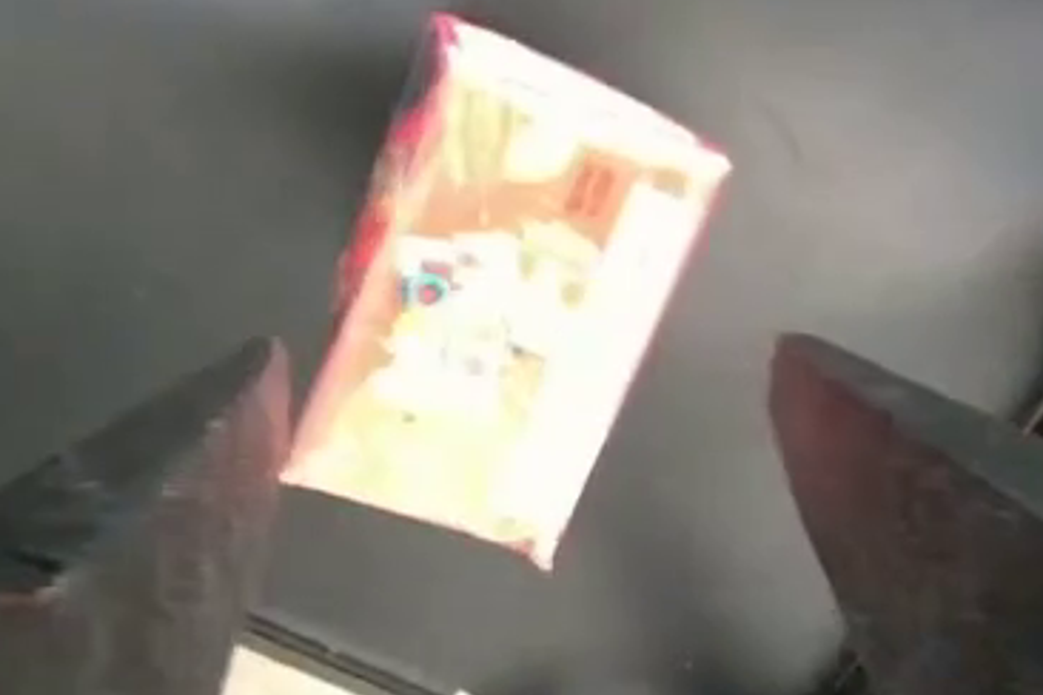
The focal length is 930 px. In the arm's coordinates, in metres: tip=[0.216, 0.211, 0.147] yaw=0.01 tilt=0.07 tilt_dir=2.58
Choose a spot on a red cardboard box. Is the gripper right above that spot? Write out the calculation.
Red cardboard box: pixel (542, 192)
Where the gripper would land: (549, 303)
Offset right in the picture: about -0.001 m
Offset up in the picture: about 0.016 m
Picture right, in the arm's axes = (cos(yaw), sin(yaw)) = (cos(0.01), sin(0.01)) = (1.000, 0.010)
Picture up, in the arm's axes = (-sin(yaw), cos(yaw)) = (-0.010, 1.000)
Move = offset right * picture right + offset up * picture up = -0.001 * (1.000, 0.010) + 0.016 * (-0.010, 1.000) = (-0.001, 0.016) m
Target = tip + move = (0.216, 0.211) + (-0.001, 0.016) = (0.215, 0.227) m
Length of the move = sqrt((-0.001)^2 + 0.016^2) = 0.016 m
Lined up (within 0.02 m)? 0.016 < 0.02, so yes
